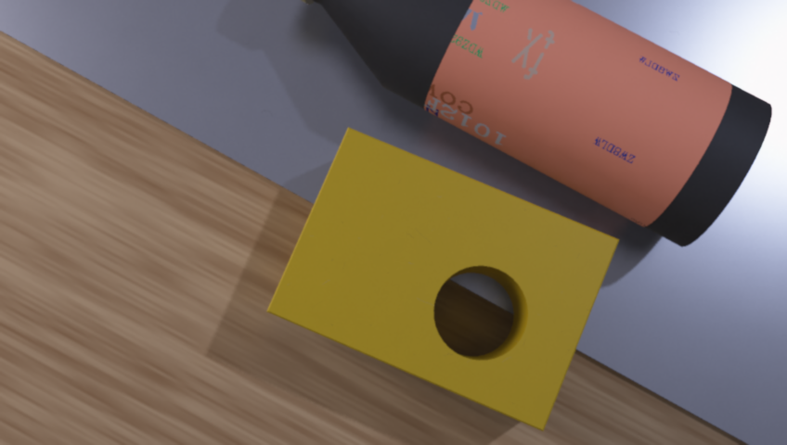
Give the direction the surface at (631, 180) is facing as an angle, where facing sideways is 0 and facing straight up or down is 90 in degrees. 39
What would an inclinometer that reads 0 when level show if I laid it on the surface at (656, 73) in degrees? 23
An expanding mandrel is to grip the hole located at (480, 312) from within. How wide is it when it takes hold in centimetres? 3.2
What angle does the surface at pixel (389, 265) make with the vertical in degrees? 90
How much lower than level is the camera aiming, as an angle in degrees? 83
